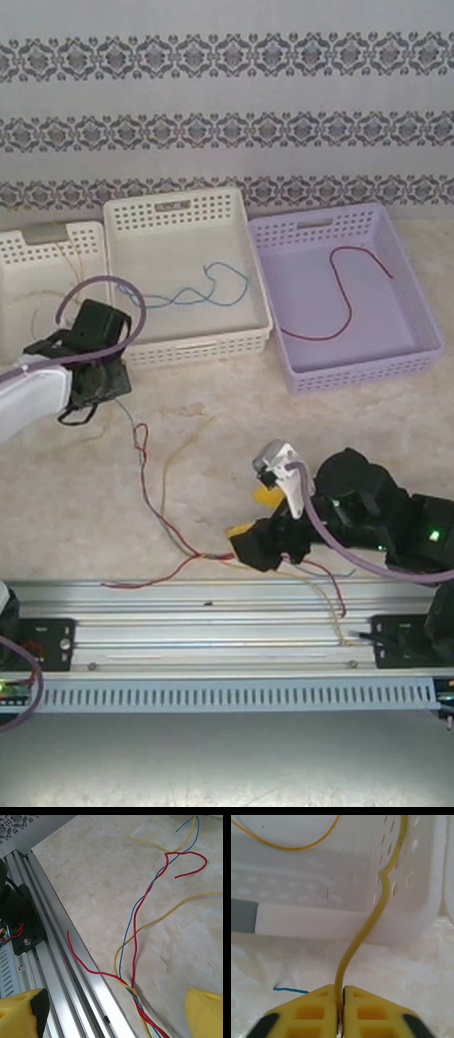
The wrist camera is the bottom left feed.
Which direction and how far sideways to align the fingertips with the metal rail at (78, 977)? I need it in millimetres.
left by 59mm

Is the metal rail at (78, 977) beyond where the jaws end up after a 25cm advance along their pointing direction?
nope

